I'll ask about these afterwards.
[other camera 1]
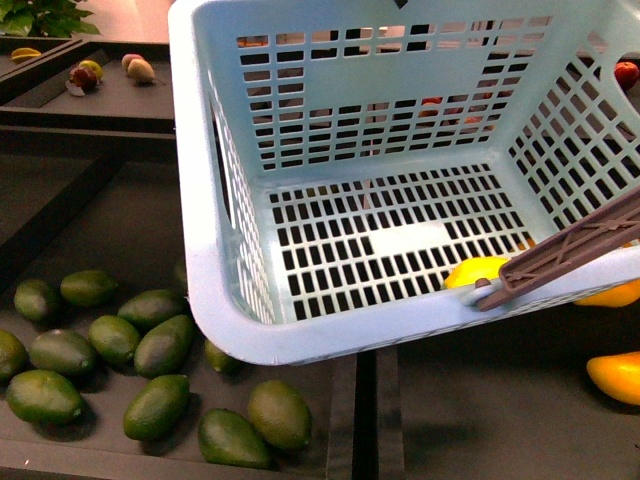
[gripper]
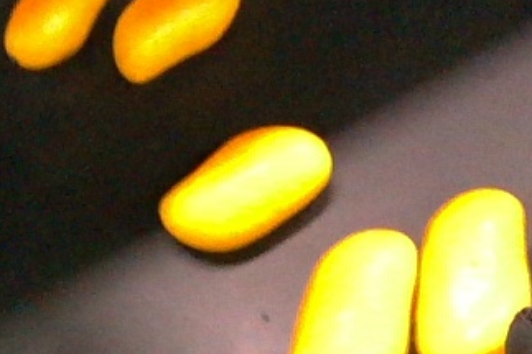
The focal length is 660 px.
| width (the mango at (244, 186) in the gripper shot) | 6.3 centimeters |
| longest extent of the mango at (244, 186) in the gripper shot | 10.6 centimeters |
